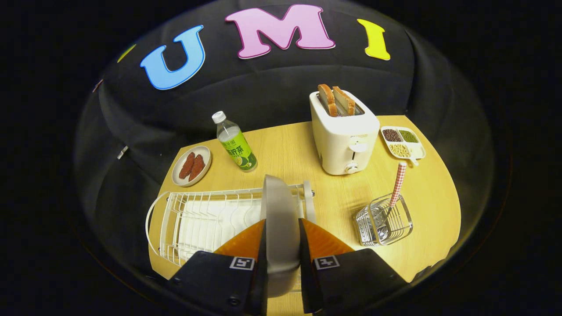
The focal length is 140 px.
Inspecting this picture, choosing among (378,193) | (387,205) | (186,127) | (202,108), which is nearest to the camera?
(387,205)

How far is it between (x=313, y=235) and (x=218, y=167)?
1.399ft

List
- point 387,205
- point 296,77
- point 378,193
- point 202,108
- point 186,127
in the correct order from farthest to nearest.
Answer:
point 186,127, point 202,108, point 296,77, point 378,193, point 387,205

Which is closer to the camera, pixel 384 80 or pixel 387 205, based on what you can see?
pixel 387 205

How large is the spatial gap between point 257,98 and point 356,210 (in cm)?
52.6

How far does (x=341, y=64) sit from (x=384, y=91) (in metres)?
0.289

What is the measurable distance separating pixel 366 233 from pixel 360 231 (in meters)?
0.023

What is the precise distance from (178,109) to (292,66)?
501 mm

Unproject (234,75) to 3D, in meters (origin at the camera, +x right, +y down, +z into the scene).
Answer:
(-0.179, -0.357, 0.393)

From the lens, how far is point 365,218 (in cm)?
21.7

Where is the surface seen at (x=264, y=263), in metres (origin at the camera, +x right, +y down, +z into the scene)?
(-0.012, 0.070, 0.067)

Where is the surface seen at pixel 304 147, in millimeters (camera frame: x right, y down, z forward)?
(61, -58, 434)

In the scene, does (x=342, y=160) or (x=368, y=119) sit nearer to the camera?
(x=368, y=119)

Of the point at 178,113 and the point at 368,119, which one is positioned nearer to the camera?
the point at 368,119

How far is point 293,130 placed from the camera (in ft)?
1.635

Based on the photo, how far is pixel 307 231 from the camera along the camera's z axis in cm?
10.9

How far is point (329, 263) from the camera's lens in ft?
0.194

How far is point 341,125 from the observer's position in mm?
239

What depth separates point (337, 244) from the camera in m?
0.084

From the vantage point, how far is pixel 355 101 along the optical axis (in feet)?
0.932

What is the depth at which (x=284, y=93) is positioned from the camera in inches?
19.05

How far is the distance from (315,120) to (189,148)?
60.0 cm

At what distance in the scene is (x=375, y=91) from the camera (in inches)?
19.31
